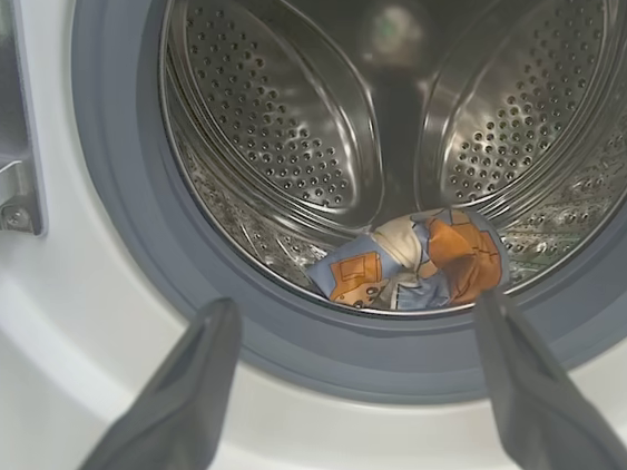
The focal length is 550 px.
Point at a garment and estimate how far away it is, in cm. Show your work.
Pixel: (414, 266)
Edges: (313, 281), (504, 247)
Span in pixels = √((504 - 313)² + (281 - 247)²) = 194 px
Physical span ≈ 14.8 cm
Distance = focal length × physical span / span in pixels = 550 × 14.8 / 194 = 42.0 cm
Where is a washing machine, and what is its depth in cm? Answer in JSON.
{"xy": [84, 60], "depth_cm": 23.7}
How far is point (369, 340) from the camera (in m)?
0.332
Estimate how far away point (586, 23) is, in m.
0.565
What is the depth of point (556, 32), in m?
0.568
